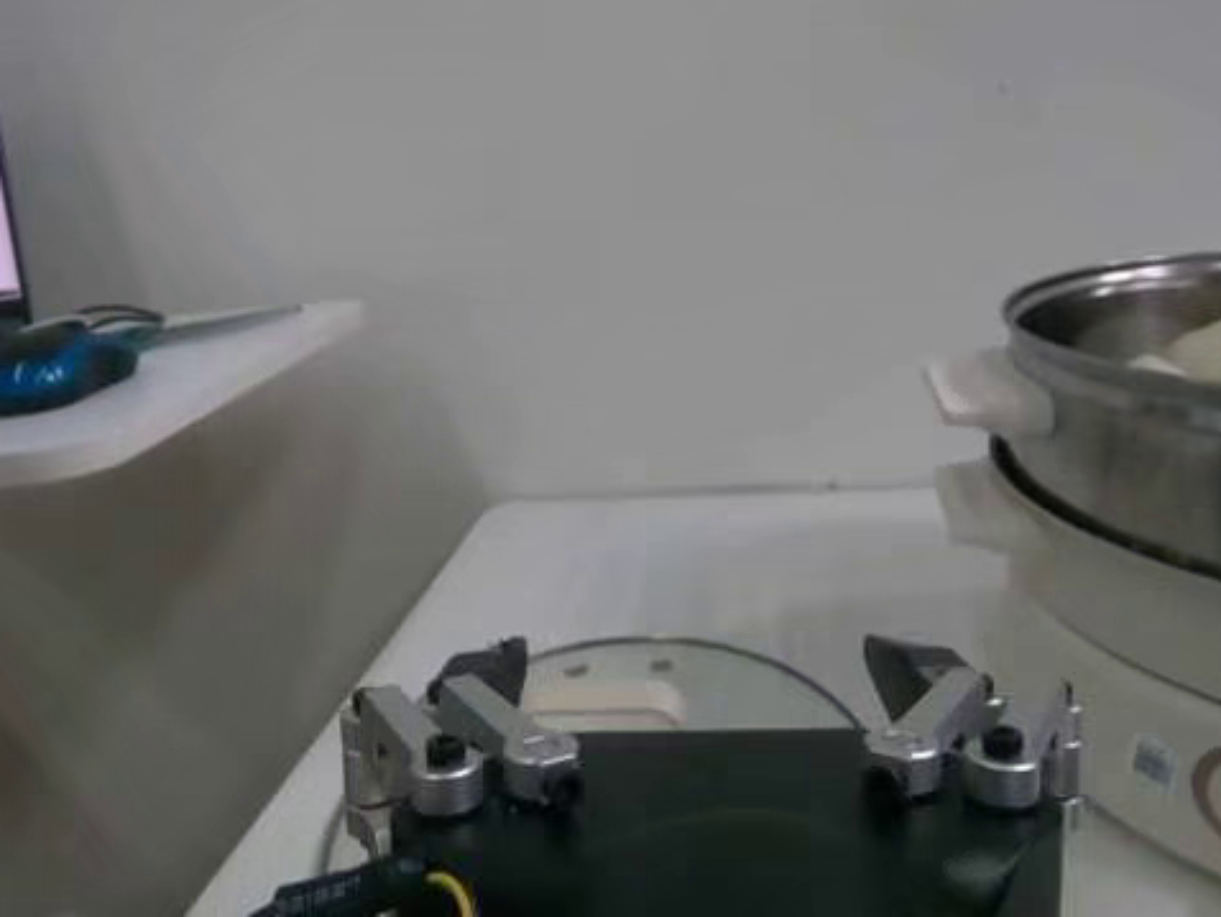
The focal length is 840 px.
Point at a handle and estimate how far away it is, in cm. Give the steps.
Position in the image: (989, 399)
Edges: (933, 392), (1046, 392)
Apparent span = 1046 - 933 = 113 px
Real span ≈ 4.8 cm
Distance = focal length × real span / apparent span = 840 × 4.8 / 113 = 35.7 cm
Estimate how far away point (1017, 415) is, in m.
0.361
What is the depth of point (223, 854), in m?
1.028
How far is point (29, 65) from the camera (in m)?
0.707
